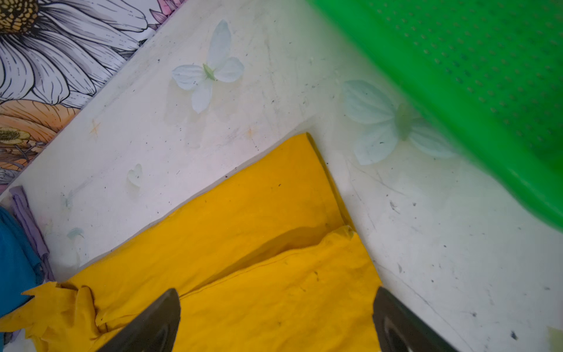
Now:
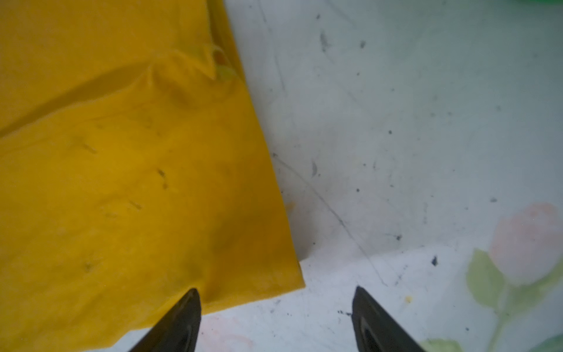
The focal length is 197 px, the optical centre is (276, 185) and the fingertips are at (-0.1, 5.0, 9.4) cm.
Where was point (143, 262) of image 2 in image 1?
[309, 322]
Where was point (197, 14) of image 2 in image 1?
[333, 208]
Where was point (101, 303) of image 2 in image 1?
[287, 346]
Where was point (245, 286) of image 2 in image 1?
[365, 340]
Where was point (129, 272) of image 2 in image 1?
[301, 327]
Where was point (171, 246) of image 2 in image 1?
[322, 313]
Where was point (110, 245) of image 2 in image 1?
[290, 311]
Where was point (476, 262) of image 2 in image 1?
out of view
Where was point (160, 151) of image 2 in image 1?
[315, 262]
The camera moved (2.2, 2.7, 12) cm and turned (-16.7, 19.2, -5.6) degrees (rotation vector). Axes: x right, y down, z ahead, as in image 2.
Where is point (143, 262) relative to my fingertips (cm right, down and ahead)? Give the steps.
Match in image 1: (309, 322)
Lens distortion: small
Without the rotation = (309, 322) rotated by (16.7, -19.2, 5.6) degrees = (233, 249)
Shift in x = 233 - 143 = 90 px
Pixels from centre = 233 - 276 = -43 px
Depth = (focal length * move right - pixels from centre * move ahead) / shift = (197 * 2.2 - (-43) * 12) / 90 = (433.4 - (-516)) / 90 = 949.4 / 90 = 10.5 cm
Right of the camera ≈ -7.1 cm
Down from the camera ≈ 3.9 cm
Offset = (right, down, depth) - fingertips = (-7.1, 3.9, 10.5) - (-0.1, 5.0, 9.4) = (-7.0, -1.1, 1.1) cm
If I closed now, would that point be between the fingertips? no
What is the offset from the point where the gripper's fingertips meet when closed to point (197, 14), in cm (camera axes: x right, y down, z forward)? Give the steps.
Match in image 1: (333, 208)
Lens distortion: small, but non-square pixels can throw off triangulation
Depth ≈ 7.5 cm
Right of the camera ≈ -3.0 cm
Down from the camera ≈ -6.1 cm
Offset = (right, down, depth) - fingertips = (-3.0, -6.1, 7.5) - (-0.1, 5.0, 9.4) = (-2.9, -11.1, -1.9) cm
If I closed now, would that point be between the fingertips? no
